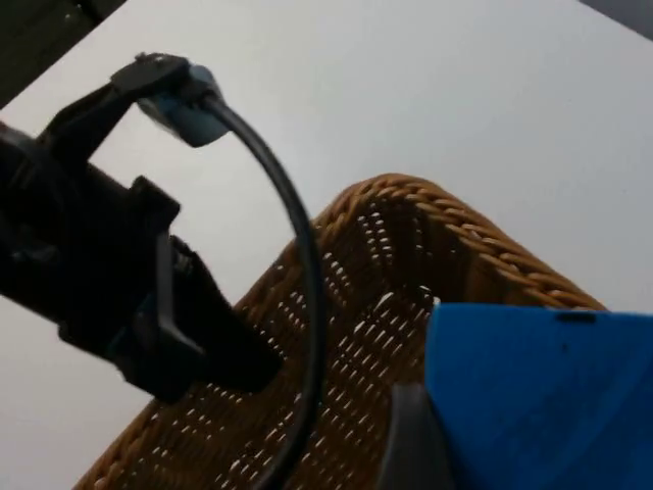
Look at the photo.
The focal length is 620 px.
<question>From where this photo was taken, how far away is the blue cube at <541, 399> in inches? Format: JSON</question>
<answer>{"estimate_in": 4.3}</answer>
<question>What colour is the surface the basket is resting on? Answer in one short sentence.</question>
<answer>The surface is white.</answer>
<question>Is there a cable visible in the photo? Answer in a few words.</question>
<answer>Yes, a curved cable.</answer>
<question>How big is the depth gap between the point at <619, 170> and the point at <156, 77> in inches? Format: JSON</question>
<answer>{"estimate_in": 8.9}</answer>
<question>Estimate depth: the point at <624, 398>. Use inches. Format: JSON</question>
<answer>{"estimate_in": 4.1}</answer>
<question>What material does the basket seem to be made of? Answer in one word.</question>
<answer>Wicker</answer>
